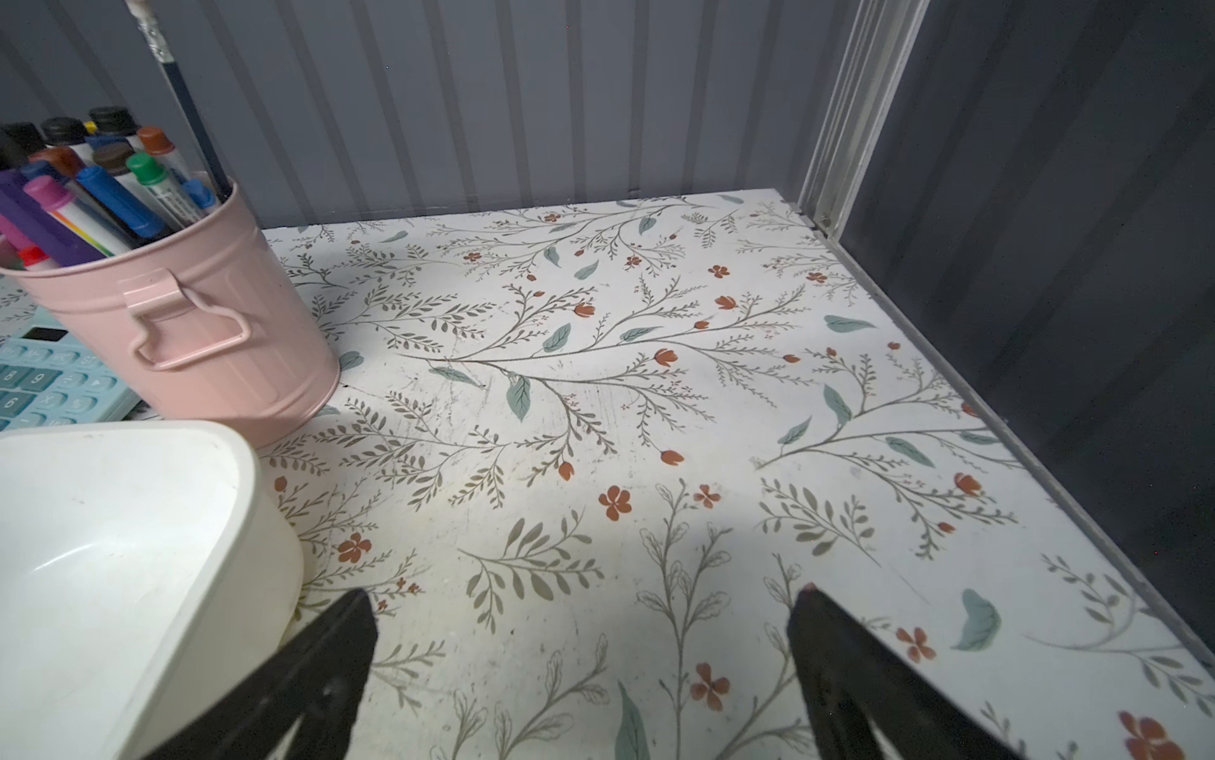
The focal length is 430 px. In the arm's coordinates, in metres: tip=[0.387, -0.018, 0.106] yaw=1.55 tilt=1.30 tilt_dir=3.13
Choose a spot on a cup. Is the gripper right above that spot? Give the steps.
Cup: at (196, 310)
Going straight down, the gripper lands at: (596, 720)
Error right in the picture ~ -0.179 m
Error up in the picture ~ 0.121 m
Picture right, in the arm's axes = (cos(yaw), sin(yaw)) = (cos(1.55), sin(1.55)) = (0.021, 1.000)
Picture up, in the arm's axes = (-sin(yaw), cos(yaw)) = (-1.000, 0.021)
Move = error right * picture right + error up * picture up = -0.179 * (0.021, 1.000) + 0.121 * (-1.000, 0.021) = (-0.125, -0.176) m
New position = tip + move = (0.387, -0.018) + (-0.125, -0.176) = (0.262, -0.194) m
Length of the move = sqrt((-0.125)**2 + (-0.176)**2) = 0.216 m
Lined up (within 0.02 m)? 0.216 >= 0.02, so no
